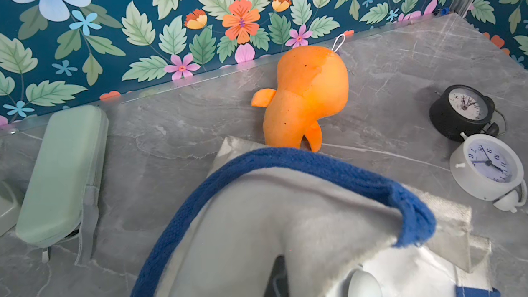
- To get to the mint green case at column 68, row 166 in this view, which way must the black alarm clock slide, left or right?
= left
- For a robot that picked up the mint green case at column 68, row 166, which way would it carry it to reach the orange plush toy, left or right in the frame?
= right
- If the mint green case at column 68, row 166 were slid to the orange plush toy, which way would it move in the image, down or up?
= up
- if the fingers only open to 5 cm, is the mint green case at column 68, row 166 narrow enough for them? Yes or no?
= No.
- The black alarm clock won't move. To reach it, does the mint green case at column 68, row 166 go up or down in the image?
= up
